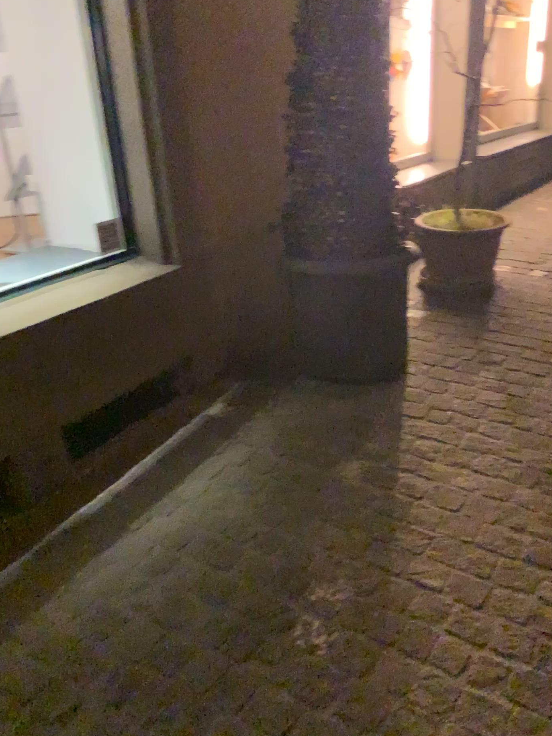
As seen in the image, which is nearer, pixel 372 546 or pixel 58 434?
pixel 372 546

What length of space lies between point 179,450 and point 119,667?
0.90 m

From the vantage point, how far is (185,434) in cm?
240

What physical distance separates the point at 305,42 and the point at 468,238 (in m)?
1.55

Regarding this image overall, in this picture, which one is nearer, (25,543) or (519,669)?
(519,669)

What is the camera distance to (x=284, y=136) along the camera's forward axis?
9.08ft

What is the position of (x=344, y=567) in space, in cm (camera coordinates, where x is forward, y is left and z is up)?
(176, -19, -55)

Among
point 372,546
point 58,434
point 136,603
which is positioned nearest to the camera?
point 136,603

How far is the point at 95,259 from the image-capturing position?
8.04 ft

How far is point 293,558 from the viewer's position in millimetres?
1799

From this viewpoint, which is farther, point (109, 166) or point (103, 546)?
point (109, 166)

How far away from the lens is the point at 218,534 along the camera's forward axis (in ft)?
6.26

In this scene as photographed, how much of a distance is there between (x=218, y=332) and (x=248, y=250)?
393 mm

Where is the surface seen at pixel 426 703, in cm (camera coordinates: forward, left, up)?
(139, -33, -73)

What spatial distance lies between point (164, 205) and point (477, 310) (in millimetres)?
1696

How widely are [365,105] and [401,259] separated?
2.01ft

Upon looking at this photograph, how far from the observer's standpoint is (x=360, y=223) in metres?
2.45

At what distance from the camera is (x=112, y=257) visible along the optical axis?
246 centimetres

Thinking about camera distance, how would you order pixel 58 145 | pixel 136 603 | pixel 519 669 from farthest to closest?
pixel 58 145
pixel 136 603
pixel 519 669

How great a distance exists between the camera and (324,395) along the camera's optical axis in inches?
102

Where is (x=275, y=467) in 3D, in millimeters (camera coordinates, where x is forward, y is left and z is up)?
(2183, 1, -342)

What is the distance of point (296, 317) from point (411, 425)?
674 mm

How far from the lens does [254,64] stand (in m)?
2.62
